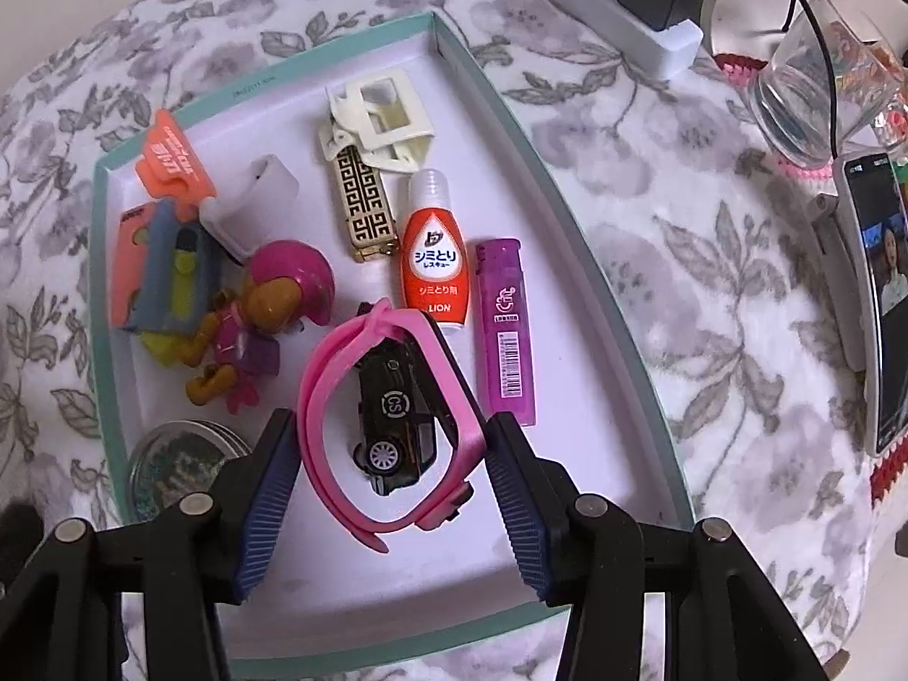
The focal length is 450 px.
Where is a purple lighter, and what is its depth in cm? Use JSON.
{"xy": [504, 329], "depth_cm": 17.4}
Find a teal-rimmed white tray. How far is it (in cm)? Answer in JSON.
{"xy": [579, 371], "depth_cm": 17.5}
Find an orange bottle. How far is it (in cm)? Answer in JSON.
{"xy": [433, 257], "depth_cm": 17.9}
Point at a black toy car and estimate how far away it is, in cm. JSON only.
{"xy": [397, 421], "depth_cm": 15.3}
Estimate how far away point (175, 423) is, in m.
0.165
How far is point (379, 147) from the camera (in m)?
0.190
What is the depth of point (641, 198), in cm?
19.5
